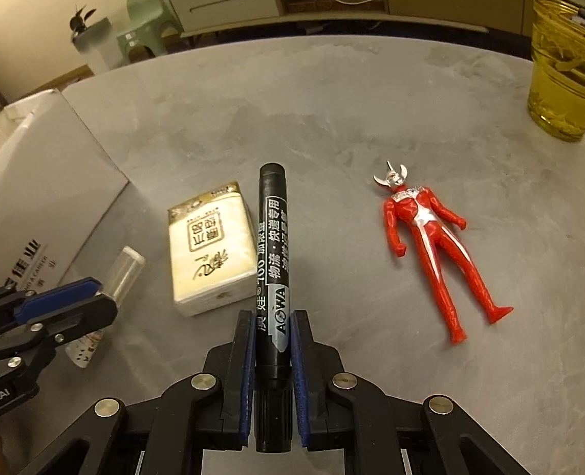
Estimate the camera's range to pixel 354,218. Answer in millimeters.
That's 198 mm.

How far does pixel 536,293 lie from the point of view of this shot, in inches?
Around 5.6 in.

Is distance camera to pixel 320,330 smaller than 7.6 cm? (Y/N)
N

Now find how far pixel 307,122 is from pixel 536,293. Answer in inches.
I get 8.6 in.

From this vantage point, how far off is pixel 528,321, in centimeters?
Estimated at 13.6 cm.

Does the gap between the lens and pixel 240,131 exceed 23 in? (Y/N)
N

